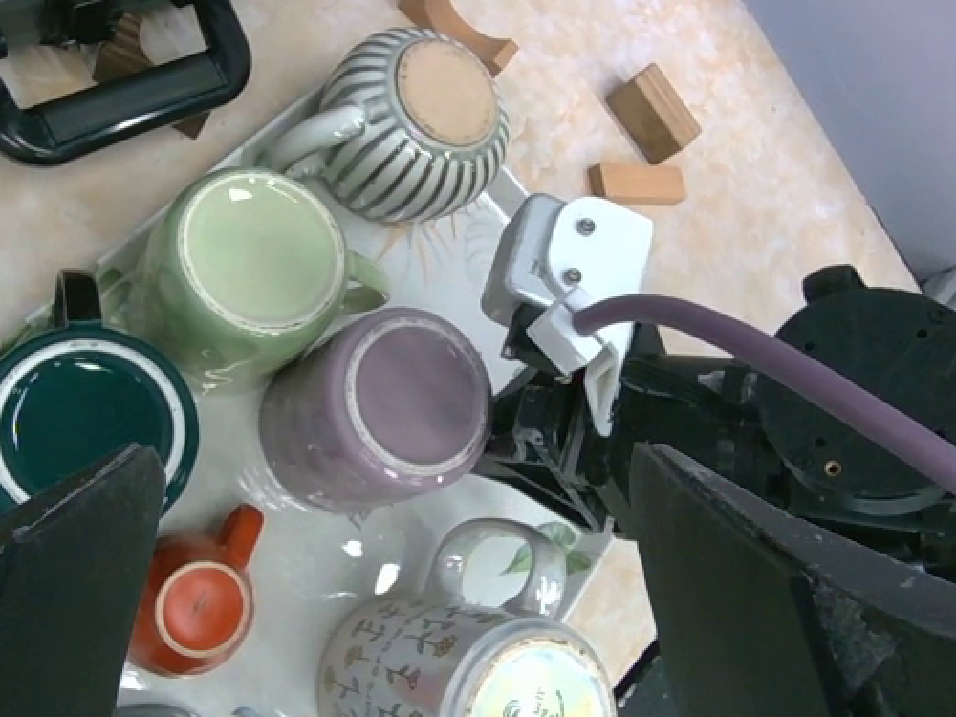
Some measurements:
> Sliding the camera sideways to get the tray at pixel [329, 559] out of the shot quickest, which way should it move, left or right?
Right
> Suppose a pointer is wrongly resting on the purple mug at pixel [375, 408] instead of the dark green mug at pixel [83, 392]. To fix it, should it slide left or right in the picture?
Left
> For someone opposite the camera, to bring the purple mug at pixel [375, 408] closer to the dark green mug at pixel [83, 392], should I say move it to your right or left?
Right
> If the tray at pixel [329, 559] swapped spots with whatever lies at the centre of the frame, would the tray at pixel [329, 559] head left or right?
Right
